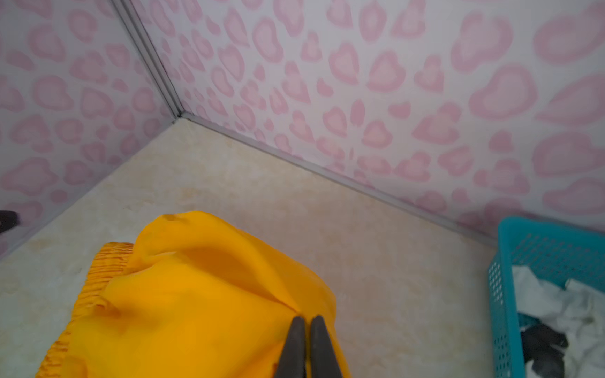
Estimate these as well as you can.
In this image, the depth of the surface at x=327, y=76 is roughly 42.9 cm.
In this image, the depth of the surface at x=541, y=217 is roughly 38.1 cm.
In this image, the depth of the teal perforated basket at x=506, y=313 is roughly 28.5 cm.
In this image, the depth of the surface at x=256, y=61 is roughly 49.3 cm.
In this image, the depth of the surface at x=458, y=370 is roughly 33.3 cm.
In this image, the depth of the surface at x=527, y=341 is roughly 32.3 cm.
